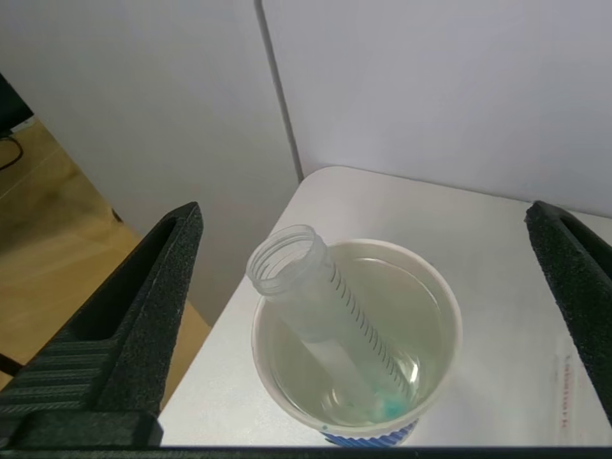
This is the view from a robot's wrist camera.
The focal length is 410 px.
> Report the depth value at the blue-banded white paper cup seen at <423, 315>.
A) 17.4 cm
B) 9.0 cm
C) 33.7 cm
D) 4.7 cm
A)
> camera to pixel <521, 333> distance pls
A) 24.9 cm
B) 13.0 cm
A)
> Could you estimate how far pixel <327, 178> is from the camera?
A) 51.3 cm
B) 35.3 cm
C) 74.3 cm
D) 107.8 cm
B)
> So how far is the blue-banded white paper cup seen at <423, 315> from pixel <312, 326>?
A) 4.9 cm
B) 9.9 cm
A)
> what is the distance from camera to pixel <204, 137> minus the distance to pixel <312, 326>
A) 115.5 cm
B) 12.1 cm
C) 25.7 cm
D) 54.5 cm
C)
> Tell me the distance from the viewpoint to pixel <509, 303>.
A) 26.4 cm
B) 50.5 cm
A)
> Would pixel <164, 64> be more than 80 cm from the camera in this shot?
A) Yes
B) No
B)
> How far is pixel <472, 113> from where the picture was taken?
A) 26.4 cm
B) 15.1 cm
A)
